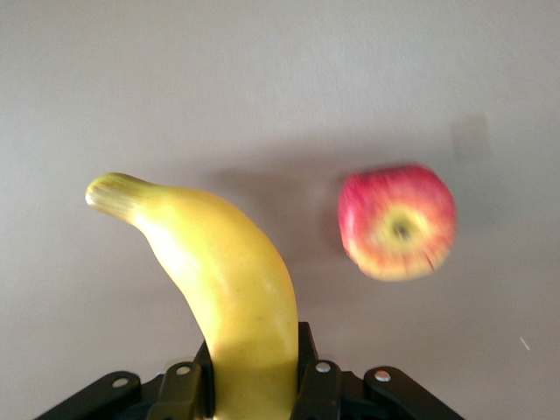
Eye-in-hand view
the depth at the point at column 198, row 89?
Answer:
231 mm
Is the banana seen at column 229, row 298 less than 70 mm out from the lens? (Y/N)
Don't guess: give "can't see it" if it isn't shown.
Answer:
N
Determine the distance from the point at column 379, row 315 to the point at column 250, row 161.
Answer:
155 mm
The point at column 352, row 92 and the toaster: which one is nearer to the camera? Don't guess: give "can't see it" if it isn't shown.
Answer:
can't see it
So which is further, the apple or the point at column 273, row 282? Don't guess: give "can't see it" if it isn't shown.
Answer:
the apple
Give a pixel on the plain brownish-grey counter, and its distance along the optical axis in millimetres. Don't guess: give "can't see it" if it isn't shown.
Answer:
column 263, row 79, 226 mm
